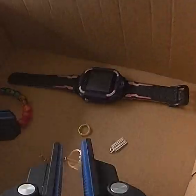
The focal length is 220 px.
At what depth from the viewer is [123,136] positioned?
21.4 centimetres

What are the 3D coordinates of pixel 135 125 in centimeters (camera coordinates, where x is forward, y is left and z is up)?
(21.7, -3.9, -2.8)

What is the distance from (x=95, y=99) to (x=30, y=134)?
83 millimetres

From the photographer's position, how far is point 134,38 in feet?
0.69

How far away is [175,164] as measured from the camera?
0.19 metres

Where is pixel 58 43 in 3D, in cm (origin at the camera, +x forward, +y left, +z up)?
(27.0, 5.1, 7.1)

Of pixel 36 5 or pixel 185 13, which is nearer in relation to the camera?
pixel 185 13

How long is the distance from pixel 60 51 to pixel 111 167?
0.712ft

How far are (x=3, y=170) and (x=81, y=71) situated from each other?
152mm

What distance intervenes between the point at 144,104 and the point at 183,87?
4.7 centimetres

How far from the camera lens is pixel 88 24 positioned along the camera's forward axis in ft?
0.72

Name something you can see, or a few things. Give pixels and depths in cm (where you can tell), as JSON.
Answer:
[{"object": "watch", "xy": [100, 84], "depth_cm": 23.4}, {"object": "thin gold ring", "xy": [73, 157]}]

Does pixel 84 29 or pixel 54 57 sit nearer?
pixel 84 29

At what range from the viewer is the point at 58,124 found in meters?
0.23

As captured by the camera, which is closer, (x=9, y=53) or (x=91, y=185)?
(x=91, y=185)

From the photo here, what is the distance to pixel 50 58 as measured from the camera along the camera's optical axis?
0.953 ft

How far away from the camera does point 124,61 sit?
25.0 cm

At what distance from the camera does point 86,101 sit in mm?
238
